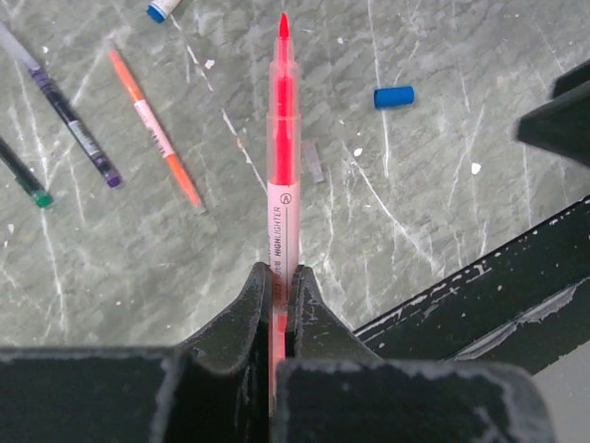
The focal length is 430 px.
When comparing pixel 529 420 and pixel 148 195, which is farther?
pixel 148 195

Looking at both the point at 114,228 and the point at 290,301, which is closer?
the point at 290,301

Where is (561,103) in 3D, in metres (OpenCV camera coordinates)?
(0.119, -0.053, 0.187)

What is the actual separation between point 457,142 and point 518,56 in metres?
0.097

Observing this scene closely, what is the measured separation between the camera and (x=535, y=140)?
205 millimetres

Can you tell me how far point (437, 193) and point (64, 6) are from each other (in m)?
0.341

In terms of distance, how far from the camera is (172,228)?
35.4 centimetres

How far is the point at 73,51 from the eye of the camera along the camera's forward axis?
0.344 m

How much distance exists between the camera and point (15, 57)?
337 millimetres

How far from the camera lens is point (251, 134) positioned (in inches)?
14.06

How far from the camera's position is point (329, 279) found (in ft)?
1.200

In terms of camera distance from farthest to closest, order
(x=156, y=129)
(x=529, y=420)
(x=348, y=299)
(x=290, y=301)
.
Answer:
(x=348, y=299), (x=156, y=129), (x=290, y=301), (x=529, y=420)

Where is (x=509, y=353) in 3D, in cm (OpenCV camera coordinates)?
(19.2, 11.8, 37.6)

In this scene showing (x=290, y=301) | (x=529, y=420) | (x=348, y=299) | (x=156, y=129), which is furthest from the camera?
(x=348, y=299)

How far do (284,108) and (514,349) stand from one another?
35.3 cm

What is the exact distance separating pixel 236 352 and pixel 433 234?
32.4cm

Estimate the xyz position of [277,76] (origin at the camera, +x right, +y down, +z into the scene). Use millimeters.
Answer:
(-5, -41, 123)

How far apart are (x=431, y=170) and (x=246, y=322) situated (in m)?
0.313

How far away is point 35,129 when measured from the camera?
34.4cm

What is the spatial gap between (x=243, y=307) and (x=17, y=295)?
1.065 feet

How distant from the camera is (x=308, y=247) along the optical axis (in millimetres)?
364

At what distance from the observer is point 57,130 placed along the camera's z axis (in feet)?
1.132
